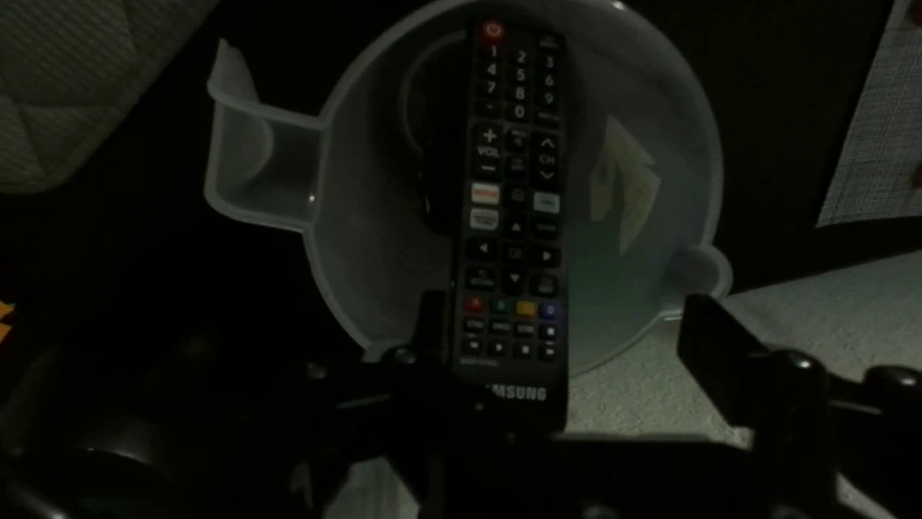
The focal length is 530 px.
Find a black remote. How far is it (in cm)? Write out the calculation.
Position in the image: (507, 312)
Opposite edges: (459, 225), (561, 224)
Size in the image = sqrt((561 - 459)^2 + (225 - 224)^2) = 102 px
Physical size: about 3.8 cm
Depth = focal length * physical size / size in the image = 530 * 3.8 / 102 = 19.7 cm
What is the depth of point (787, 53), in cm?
25.4
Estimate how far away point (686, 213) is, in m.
0.18
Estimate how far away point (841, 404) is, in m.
0.11
